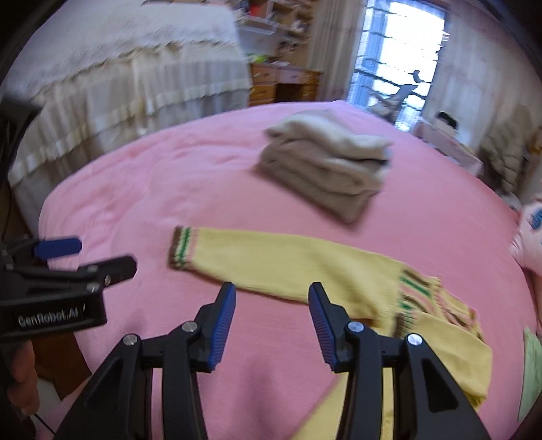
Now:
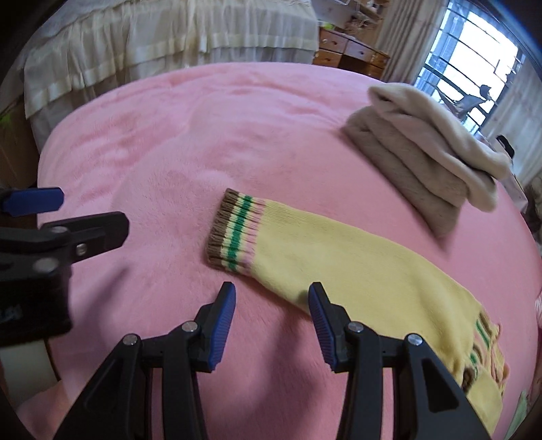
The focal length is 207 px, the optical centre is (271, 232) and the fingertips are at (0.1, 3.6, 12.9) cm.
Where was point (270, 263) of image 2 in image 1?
[203, 261]
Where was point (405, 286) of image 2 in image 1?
[307, 262]
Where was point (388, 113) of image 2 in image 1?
[281, 145]
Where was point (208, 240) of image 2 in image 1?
[169, 254]
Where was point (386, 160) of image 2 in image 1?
[291, 179]
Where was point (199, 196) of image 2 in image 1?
[162, 233]
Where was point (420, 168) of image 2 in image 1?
[316, 176]
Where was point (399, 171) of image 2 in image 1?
[302, 184]
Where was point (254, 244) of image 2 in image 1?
[194, 252]
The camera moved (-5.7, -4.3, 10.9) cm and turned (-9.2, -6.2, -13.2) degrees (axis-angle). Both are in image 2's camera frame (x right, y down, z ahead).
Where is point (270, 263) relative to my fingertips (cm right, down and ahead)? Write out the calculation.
Same point in image 1: (203, 261)
Lens distortion: small
Without the rotation = (203, 261) rotated by (9.2, 6.2, 13.2) degrees = (226, 214)
Parallax in y = 214 - 263 = -49 px
Pixels from centre = 214 - 232 = -18 px
Depth = (focal length * move down - pixels from centre * move ahead) / parallax = (207 * (-4.3) - (-18) * 10.9) / (-49) = (-890.1 - (-196.2)) / (-49) = -693.9 / (-49) = 14.2 cm
Right of the camera = (x - centre x) * depth / focal length = (270 - 271) * 14.2 / 207 = -0.1 cm
Down from the camera = (y - centre y) * depth / focal length = (263 - 232) * 14.2 / 207 = 2.1 cm
From the fingertips = (right, down, depth) - fingertips = (-0.1, 2.1, 14.2) - (0.1, 3.6, 12.9) = (-0.2, -1.5, 1.3) cm
Between the fingers? no
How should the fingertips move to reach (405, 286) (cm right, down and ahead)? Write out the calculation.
Same point in image 1: (307, 262)
Lens distortion: too large to triangulate
Depth ~ 16.0 cm
Right of the camera ~ 12.6 cm
Down from the camera ~ 5.1 cm
From the fingertips = (right, down, depth) - fingertips = (12.6, 5.1, 16.0) - (0.1, 3.6, 12.9) = (12.5, 1.5, 3.1) cm
Between the fingers? no
